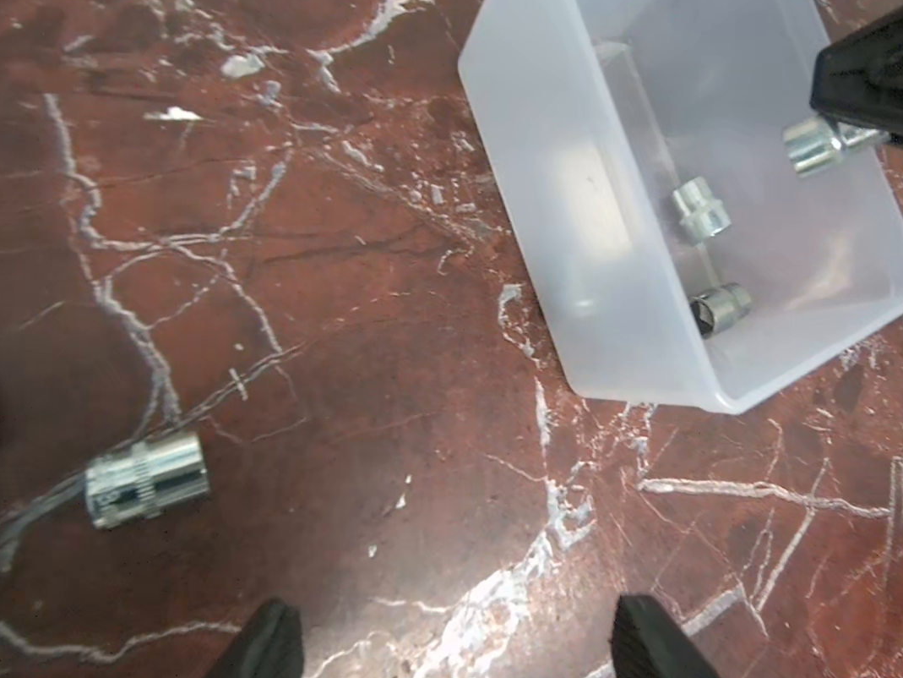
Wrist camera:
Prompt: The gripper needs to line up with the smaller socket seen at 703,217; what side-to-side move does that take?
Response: right 102 millimetres

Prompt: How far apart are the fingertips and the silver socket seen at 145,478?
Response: roughly 86 millimetres

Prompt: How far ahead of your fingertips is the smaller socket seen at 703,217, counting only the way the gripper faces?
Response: roughly 160 millimetres

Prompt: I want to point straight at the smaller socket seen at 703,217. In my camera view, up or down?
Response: up

